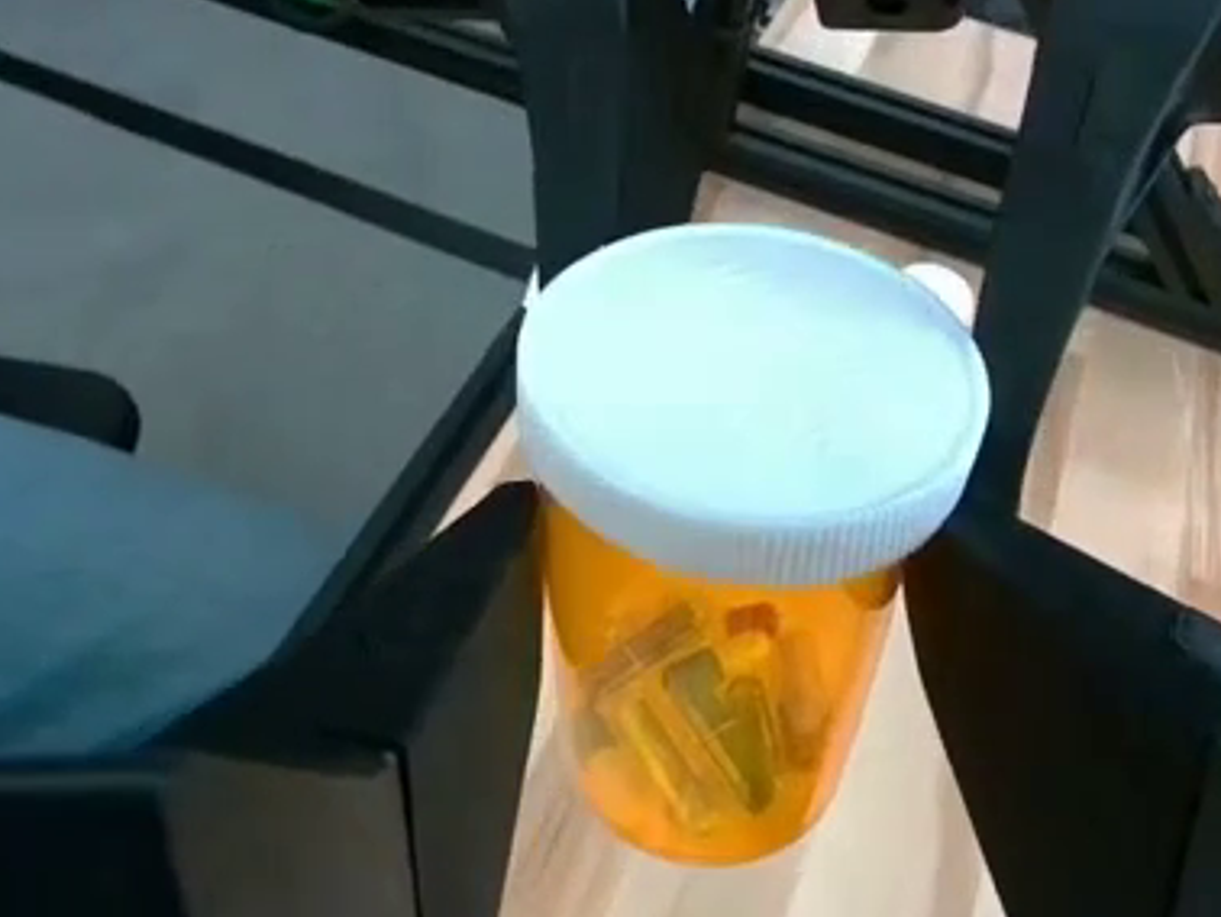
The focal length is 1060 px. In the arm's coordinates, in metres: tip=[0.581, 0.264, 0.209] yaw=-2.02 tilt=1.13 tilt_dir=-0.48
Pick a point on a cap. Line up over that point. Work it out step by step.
Cap: pixel (751, 398)
Where the gripper would land: (749, 536)
Error right in the image ~ -0.005 m
Error up in the image ~ -0.004 m
Image right, in the arm's axes = (cos(yaw), sin(yaw)) = (cos(-2.02), sin(-2.02)) = (-0.434, -0.901)
Image up, in the arm's axes = (-sin(yaw), cos(yaw)) = (0.901, -0.434)
Move = error right * image right + error up * image up = -0.005 * (-0.434, -0.901) + (-0.004) * (0.901, -0.434) = (-0.001, 0.006) m
Goal = tip + move = (0.581, 0.264) + (-0.001, 0.006) = (0.580, 0.270) m
Length of the move = sqrt((-0.001)**2 + 0.006**2) = 0.006 m
Lined up to begin with (within 0.02 m)? 0.006 < 0.02, so yes
